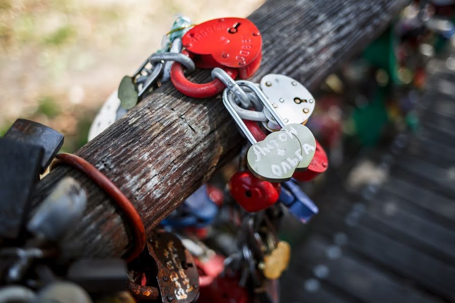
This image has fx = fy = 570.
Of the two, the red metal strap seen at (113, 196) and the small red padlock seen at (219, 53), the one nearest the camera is the red metal strap.
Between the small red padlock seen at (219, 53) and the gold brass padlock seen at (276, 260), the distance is 8.9 inches.
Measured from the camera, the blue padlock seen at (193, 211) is 27.1 inches away.
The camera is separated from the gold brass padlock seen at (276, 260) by 23.3 inches.
